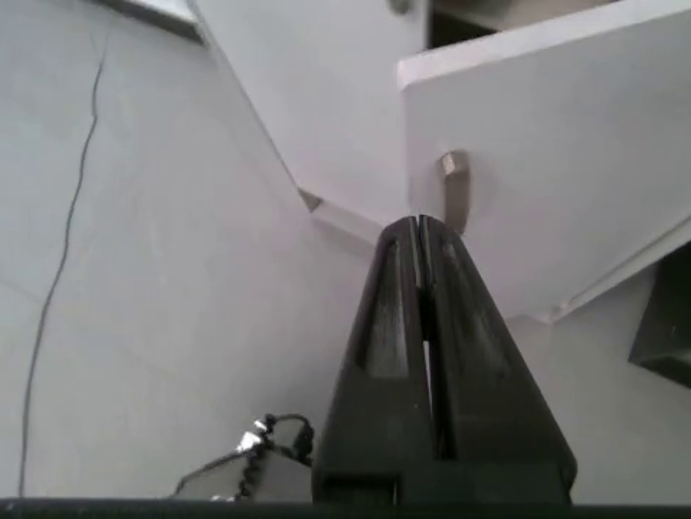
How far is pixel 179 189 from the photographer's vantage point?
105.0cm

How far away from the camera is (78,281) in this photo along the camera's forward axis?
1046 mm

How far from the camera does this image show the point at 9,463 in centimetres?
100.6

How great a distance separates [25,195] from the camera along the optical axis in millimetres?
1141

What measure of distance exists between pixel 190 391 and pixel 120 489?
0.226 metres

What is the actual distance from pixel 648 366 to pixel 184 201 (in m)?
1.008

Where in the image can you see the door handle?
(452, 182)

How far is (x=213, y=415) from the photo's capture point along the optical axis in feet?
3.027

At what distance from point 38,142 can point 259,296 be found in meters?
0.710

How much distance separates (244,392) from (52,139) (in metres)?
0.787

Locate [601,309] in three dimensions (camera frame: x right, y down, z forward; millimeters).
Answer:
(522, 101, 912)

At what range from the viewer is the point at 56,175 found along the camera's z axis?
1.138 meters

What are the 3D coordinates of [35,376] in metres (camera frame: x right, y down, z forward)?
(-0.651, 0.248, 1.039)

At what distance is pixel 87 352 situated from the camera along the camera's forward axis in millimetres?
1010

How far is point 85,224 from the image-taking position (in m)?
1.077
